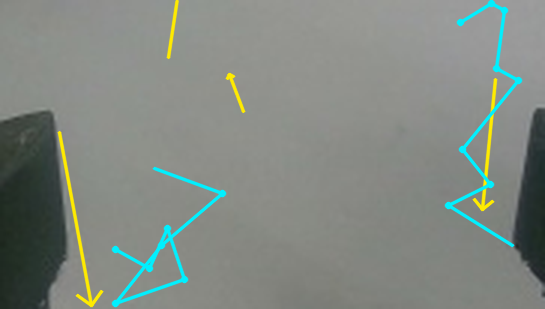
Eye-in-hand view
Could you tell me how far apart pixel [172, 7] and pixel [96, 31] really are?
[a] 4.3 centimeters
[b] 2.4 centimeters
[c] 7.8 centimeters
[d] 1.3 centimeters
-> [b]
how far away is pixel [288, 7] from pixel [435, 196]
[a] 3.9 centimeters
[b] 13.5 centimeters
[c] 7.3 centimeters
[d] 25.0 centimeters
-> [c]
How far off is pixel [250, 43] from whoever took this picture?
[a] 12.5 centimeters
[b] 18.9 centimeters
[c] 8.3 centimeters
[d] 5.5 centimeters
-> [b]
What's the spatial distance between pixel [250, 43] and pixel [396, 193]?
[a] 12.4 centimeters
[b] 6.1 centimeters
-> [b]
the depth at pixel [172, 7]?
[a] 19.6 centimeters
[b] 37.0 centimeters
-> [a]
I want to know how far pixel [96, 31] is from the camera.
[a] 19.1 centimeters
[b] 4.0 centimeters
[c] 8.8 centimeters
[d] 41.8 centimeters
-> [a]
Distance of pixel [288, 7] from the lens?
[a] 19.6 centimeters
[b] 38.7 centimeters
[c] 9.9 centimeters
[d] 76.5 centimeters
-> [a]
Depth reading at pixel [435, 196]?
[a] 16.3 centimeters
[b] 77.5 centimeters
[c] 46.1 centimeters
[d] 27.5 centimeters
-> [a]
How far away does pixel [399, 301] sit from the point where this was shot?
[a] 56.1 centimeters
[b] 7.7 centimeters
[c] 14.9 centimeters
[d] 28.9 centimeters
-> [c]
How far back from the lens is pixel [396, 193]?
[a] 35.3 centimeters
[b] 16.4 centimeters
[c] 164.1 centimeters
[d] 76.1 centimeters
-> [b]
